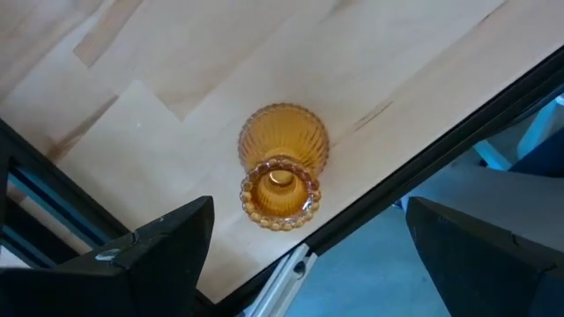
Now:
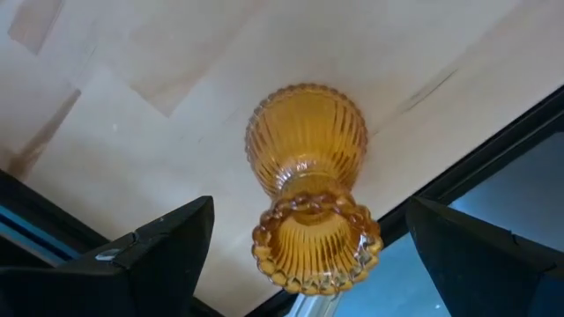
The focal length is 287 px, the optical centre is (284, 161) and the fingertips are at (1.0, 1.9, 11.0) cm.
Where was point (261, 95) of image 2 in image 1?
[252, 109]
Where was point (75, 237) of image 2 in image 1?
[97, 215]
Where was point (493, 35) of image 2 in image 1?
[416, 80]
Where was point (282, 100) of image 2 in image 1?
[267, 113]
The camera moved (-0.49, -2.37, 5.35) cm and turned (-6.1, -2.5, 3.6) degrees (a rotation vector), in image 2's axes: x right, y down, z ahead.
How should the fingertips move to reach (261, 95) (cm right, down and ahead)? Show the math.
Same point in image 1: (252, 109)
Lens distortion: small
With the camera's turn undone = (252, 109) rotated by (6.1, 2.5, -3.6) degrees = (260, 79)
Parallax in y = 79 - 95 = -16 px
Pixels from centre = 79 - 161 = -82 px
Depth = (focal length * move down - pixels from centre * move ahead) / parallax = (287 * (-2.37) - (-82) * 5.35) / (-16) = (-680.19 - (-438.7)) / (-16) = -241.49 / (-16) = 15.1 cm
Right of the camera = (x - centre x) * depth / focal length = (261 - 284) * 15.1 / 287 = -1.2 cm
Down from the camera = (y - centre y) * depth / focal length = (95 - 161) * 15.1 / 287 = -3.5 cm
Offset = (right, down, depth) - fingertips = (-1.2, -3.5, 15.1) - (1.0, 1.9, 11.0) = (-2.2, -5.4, 4.1) cm
Would closing now pinch that exact spot? no
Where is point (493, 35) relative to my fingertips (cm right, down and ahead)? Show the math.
Same point in image 1: (416, 80)
Lens distortion: small
With the camera's turn undone = (416, 80) rotated by (6.1, 2.5, -3.6) degrees = (430, 34)
Parallax in x = 430 - 493 = -63 px
Pixels from centre = 430 - 284 = 146 px
Depth = (focal length * move right - pixels from centre * move ahead) / parallax = (287 * (-0.49) - 146 * 5.35) / (-63) = (-140.63 - 781.1) / (-63) = -921.73 / (-63) = 14.6 cm
Right of the camera: about 10.8 cm
Down from the camera: about -6.5 cm
Offset = (right, down, depth) - fingertips = (10.8, -6.5, 14.6) - (1.0, 1.9, 11.0) = (9.8, -8.4, 3.6) cm
Would closing now pinch that exact spot? no
